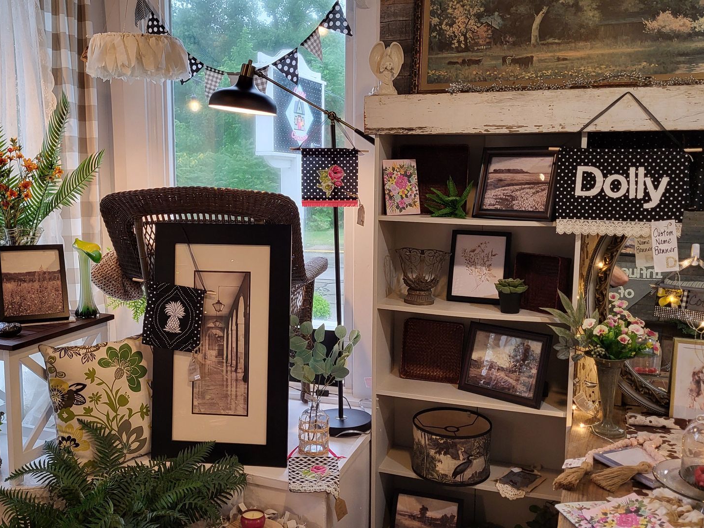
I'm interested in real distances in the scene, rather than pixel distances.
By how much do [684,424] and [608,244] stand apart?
0.56m

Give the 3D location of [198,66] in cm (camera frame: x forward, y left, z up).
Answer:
(283, 66, 85)

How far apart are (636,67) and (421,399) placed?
118 cm

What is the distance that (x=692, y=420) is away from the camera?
1.87 metres

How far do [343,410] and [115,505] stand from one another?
3.19 ft

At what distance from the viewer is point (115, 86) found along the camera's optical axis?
3.05 meters

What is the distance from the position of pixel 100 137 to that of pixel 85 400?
152 cm

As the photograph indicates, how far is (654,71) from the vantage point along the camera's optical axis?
1929 millimetres

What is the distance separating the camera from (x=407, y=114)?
202 cm

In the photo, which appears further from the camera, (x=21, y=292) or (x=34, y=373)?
(x=34, y=373)

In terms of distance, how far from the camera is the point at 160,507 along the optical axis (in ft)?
5.63

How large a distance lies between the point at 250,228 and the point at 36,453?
107 cm

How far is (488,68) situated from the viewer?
2.07 meters

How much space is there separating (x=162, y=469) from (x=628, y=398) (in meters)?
1.42

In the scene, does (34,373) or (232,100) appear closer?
(232,100)

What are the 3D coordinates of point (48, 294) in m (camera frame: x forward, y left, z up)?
(2.23, 1.04, -0.11)

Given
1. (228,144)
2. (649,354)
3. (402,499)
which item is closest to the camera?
(649,354)

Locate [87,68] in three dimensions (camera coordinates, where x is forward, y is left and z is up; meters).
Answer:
(2.32, 0.94, 0.70)

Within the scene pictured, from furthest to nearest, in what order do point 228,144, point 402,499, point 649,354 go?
point 228,144
point 402,499
point 649,354

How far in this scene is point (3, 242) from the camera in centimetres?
224

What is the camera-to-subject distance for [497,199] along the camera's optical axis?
2054mm

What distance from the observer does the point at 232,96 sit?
6.99ft
